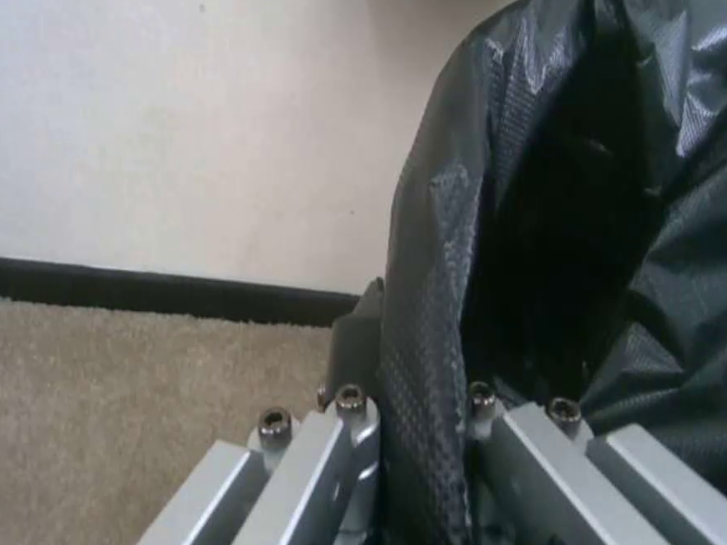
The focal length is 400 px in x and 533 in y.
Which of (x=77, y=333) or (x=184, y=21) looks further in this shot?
(x=77, y=333)

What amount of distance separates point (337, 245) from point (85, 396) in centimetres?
35.1

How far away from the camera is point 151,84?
1.427 ft

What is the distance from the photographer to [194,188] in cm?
50.3

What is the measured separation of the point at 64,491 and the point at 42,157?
28.1 cm

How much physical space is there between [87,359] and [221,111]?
302 millimetres

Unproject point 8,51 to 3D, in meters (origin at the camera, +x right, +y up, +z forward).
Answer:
(-0.355, 0.166, 0.399)

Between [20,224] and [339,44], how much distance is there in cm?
42.6

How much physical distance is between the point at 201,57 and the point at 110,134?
12.9 cm

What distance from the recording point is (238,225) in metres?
0.54

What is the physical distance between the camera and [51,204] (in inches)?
19.06

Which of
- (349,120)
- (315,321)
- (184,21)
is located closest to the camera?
(184,21)

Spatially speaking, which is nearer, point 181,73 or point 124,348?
point 181,73

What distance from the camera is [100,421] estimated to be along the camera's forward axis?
47.7cm

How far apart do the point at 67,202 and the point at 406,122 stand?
422 millimetres

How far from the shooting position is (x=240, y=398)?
54.1 cm

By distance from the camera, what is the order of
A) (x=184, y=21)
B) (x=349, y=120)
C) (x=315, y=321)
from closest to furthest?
1. (x=184, y=21)
2. (x=349, y=120)
3. (x=315, y=321)

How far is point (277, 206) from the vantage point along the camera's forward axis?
0.54m

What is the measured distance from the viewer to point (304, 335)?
631 mm

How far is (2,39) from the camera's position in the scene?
393 mm

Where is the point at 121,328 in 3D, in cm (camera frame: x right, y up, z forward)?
(-33.6, -5.9, 55.2)

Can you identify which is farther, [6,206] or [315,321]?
[315,321]

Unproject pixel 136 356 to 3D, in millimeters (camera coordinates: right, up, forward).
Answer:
(-305, -85, 535)
